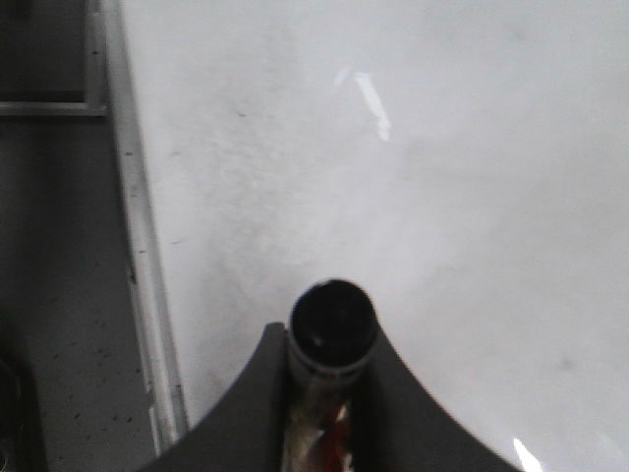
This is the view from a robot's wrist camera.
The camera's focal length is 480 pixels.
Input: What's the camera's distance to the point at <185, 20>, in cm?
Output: 38.0 centimetres, roughly.
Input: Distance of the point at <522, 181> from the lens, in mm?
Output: Close to 250 millimetres.
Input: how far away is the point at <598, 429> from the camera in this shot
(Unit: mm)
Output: Looks like 212 millimetres.
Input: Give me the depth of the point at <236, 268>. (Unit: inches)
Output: 12.3 inches from the camera.
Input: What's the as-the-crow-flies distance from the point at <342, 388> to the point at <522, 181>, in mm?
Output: 200 millimetres
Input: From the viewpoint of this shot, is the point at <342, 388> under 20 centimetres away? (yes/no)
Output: yes
